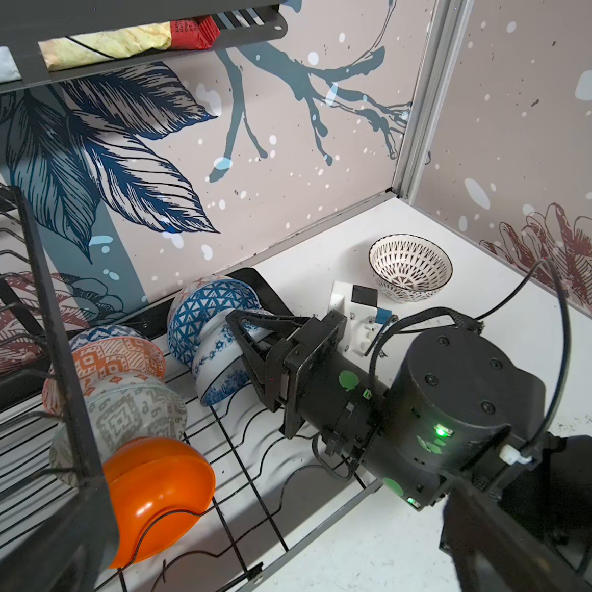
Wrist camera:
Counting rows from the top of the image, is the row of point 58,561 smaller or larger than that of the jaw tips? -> The row number is larger for point 58,561.
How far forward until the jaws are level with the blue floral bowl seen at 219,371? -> I'd say 18.7 centimeters.
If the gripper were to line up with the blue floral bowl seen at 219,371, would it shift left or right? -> Left, as far as I can tell.
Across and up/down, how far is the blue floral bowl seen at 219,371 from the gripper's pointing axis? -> It's 4.7 centimeters left and 10.4 centimeters down.
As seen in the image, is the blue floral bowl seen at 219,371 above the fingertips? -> Yes.
